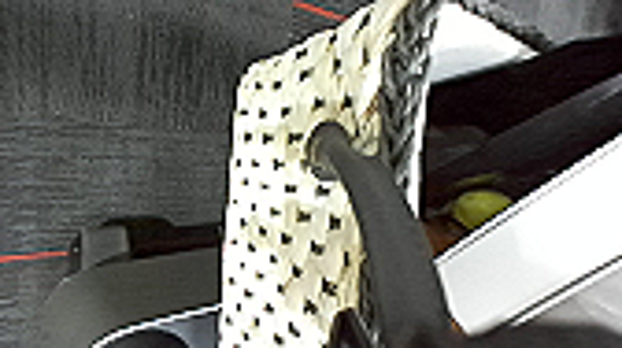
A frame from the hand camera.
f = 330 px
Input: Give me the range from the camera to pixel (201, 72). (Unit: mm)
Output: 541
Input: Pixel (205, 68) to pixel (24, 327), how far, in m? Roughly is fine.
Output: 0.46
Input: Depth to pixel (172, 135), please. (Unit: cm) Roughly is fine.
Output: 53
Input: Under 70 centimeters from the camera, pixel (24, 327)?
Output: yes
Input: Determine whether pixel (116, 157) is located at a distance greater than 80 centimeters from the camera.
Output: no
